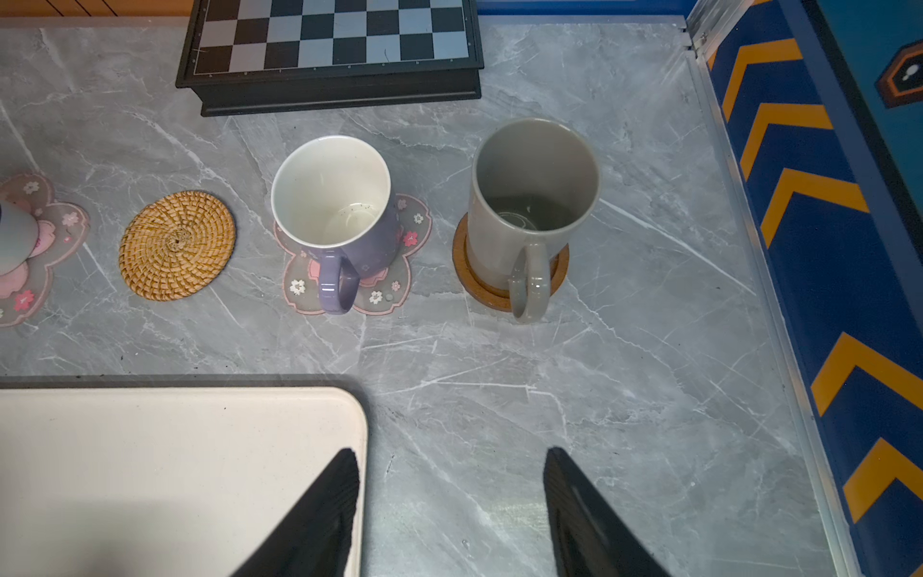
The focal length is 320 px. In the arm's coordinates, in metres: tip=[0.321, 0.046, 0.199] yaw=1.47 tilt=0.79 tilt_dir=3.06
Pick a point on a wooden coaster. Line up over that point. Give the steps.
Wooden coaster: at (488, 295)
Spot straight below the gripper: (451, 420)
Gap right in the picture ~ 0.034 m
Gap up in the picture ~ 0.099 m
Picture right, in the arm's axes = (cos(yaw), sin(yaw)) = (cos(1.47), sin(1.47)) = (0.101, 0.995)
Picture up, in the arm's axes = (-sin(yaw), cos(yaw)) = (-0.995, 0.101)
Move = gap right * picture right + gap up * picture up = 0.034 * (0.101, 0.995) + 0.099 * (-0.995, 0.101) = (-0.095, 0.044) m
New position = tip + move = (0.321, 0.046) + (-0.095, 0.044) = (0.226, 0.090) m
Distance to move = sqrt((-0.095)**2 + 0.044**2) = 0.105 m
Lined up before moving (within 0.02 m)? 0.105 >= 0.02, so no
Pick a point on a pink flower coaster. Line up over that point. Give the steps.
Pink flower coaster: at (382, 293)
Spot straight below the gripper: (451, 420)
Gap right in the picture ~ -0.063 m
Gap up in the picture ~ 0.102 m
Picture right, in the arm's axes = (cos(yaw), sin(yaw)) = (cos(1.47), sin(1.47)) = (0.101, 0.995)
Picture up, in the arm's axes = (-sin(yaw), cos(yaw)) = (-0.995, 0.101)
Move = gap right * picture right + gap up * picture up = -0.063 * (0.101, 0.995) + 0.102 * (-0.995, 0.101) = (-0.108, -0.052) m
New position = tip + move = (0.321, 0.046) + (-0.108, -0.052) = (0.213, -0.006) m
Distance to move = sqrt((-0.108)**2 + (-0.052)**2) = 0.120 m
Lined up before moving (within 0.02 m)? 0.120 >= 0.02, so no
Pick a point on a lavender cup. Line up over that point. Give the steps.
Lavender cup: at (331, 199)
Spot straight below the gripper: (451, 420)
Gap right in the picture ~ -0.107 m
Gap up in the picture ~ 0.177 m
Picture right, in the arm's axes = (cos(yaw), sin(yaw)) = (cos(1.47), sin(1.47)) = (0.101, 0.995)
Picture up, in the arm's axes = (-sin(yaw), cos(yaw)) = (-0.995, 0.101)
Move = gap right * picture right + gap up * picture up = -0.107 * (0.101, 0.995) + 0.177 * (-0.995, 0.101) = (-0.187, -0.089) m
New position = tip + move = (0.321, 0.046) + (-0.187, -0.089) = (0.134, -0.043) m
Distance to move = sqrt((-0.187)**2 + (-0.089)**2) = 0.207 m
Lined up before moving (within 0.02 m)? 0.207 >= 0.02, so no
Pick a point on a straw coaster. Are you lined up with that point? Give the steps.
Straw coaster: at (178, 241)
Spot straight below the gripper: (451, 420)
Gap right in the picture ~ -0.264 m
Gap up in the picture ~ 0.151 m
Picture right, in the arm's axes = (cos(yaw), sin(yaw)) = (cos(1.47), sin(1.47)) = (0.101, 0.995)
Picture up, in the arm's axes = (-sin(yaw), cos(yaw)) = (-0.995, 0.101)
Move = gap right * picture right + gap up * picture up = -0.264 * (0.101, 0.995) + 0.151 * (-0.995, 0.101) = (-0.177, -0.247) m
New position = tip + move = (0.321, 0.046) + (-0.177, -0.247) = (0.144, -0.201) m
Distance to move = sqrt((-0.177)**2 + (-0.247)**2) = 0.304 m
Lined up (within 0.02 m)? 0.304 >= 0.02, so no
